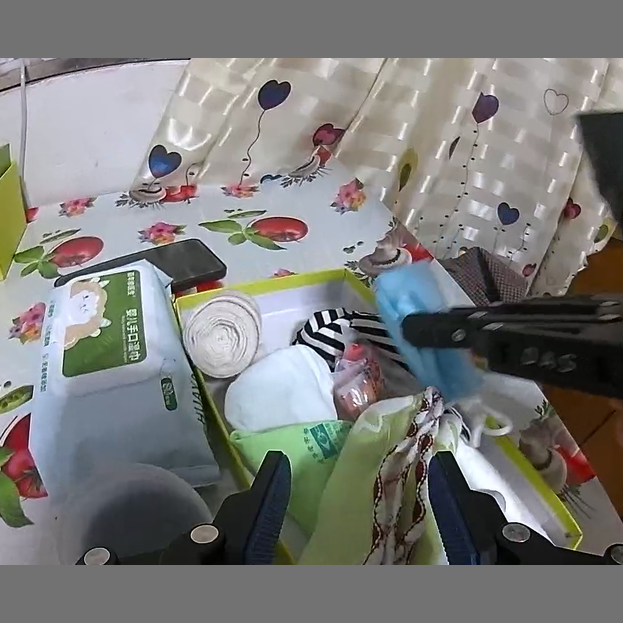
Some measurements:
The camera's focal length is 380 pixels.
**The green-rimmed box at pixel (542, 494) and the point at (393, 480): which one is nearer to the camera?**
the point at (393, 480)

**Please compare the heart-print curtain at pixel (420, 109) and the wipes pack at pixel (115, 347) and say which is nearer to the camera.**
the wipes pack

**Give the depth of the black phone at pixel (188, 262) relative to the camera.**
approximately 0.348 m

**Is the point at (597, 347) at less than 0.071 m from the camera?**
no

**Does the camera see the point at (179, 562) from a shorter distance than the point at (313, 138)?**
yes

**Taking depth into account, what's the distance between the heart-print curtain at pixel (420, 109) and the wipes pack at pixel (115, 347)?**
approximately 0.560 m

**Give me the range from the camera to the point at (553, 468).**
approximately 0.225 m

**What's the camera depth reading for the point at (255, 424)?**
approximately 0.191 m

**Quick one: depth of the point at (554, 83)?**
approximately 0.478 m

